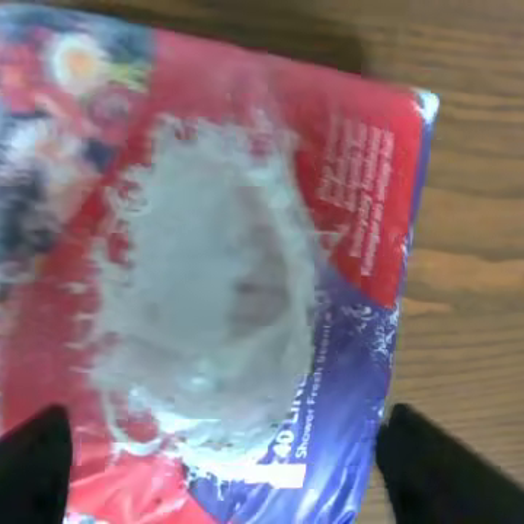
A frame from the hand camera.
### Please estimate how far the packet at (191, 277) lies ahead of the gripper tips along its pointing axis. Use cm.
Close to 2.6 centimeters.

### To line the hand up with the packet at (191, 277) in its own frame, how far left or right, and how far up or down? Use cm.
It's 0.7 centimeters to the left and 2.1 centimeters up.

